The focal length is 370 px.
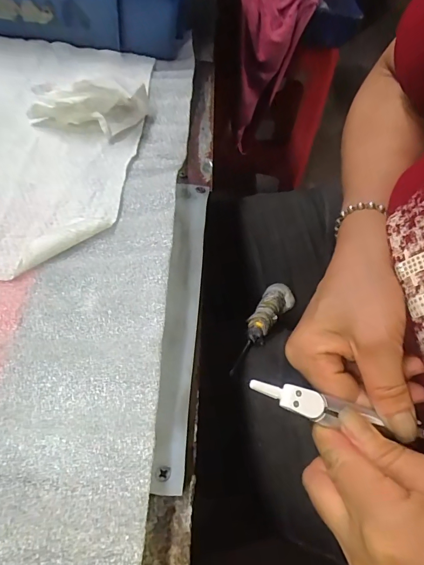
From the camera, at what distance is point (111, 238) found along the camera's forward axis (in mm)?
223

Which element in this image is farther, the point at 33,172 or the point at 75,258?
the point at 33,172

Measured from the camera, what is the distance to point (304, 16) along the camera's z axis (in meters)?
0.78

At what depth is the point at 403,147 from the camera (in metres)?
0.28

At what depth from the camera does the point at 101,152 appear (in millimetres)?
285

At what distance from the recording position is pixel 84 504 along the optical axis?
150mm

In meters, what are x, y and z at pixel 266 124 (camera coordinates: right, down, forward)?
(0.144, -0.415, 0.967)

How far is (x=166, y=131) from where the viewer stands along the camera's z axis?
0.32 metres

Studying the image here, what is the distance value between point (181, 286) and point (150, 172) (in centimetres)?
9.3

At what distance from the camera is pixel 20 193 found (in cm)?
25.3

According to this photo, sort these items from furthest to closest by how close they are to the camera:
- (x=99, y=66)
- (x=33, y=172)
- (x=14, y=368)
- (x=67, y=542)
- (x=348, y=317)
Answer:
(x=99, y=66), (x=33, y=172), (x=348, y=317), (x=14, y=368), (x=67, y=542)

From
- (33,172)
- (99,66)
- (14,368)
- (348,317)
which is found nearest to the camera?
(14,368)

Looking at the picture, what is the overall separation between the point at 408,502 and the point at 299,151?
1.13 metres

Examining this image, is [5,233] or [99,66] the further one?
[99,66]

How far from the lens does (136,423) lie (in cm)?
16.4

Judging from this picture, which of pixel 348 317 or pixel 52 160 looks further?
pixel 52 160

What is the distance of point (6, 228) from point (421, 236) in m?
0.25

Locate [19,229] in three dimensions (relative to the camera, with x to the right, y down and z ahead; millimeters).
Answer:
(-122, -34, 235)

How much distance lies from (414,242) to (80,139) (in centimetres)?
25.2

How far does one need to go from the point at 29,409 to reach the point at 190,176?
0.650 feet

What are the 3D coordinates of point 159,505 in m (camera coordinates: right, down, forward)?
(-0.024, 0.101, 0.166)

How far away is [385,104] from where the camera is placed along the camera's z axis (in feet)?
0.97

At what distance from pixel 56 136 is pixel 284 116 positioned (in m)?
0.83
